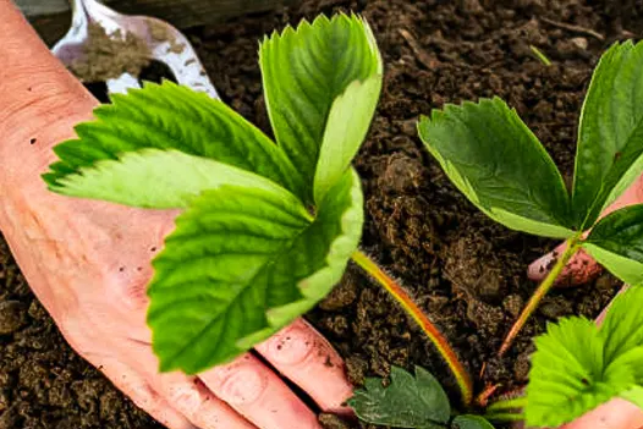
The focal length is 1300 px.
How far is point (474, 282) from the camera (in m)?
0.575
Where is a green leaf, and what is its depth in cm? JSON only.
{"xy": [170, 133], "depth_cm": 43.8}
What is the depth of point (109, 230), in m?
0.541
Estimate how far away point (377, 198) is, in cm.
60.5
